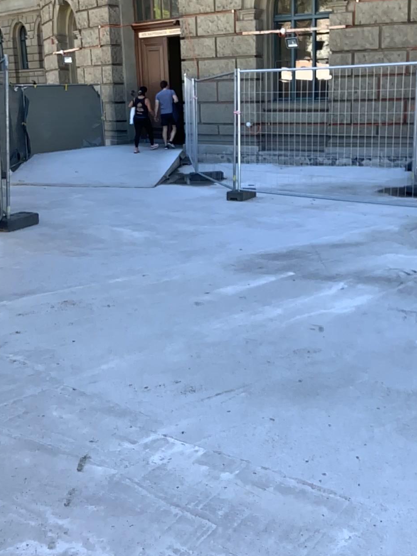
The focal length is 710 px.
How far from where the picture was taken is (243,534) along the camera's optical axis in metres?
2.36

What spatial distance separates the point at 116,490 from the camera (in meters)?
2.66

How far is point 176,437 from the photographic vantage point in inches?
122

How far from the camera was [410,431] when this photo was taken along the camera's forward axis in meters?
3.08

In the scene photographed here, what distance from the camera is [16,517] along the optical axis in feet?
8.23

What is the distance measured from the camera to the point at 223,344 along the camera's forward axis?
4.32 m

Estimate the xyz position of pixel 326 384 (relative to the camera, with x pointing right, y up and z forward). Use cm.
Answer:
(61, -55, 366)

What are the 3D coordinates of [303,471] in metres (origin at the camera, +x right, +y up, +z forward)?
(0.37, -0.75, 2.77)

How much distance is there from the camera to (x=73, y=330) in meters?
4.60

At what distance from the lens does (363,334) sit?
4436 millimetres

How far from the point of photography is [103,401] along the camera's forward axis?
349 cm

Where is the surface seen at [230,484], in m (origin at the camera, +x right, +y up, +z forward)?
(0.08, -0.77, 2.68)
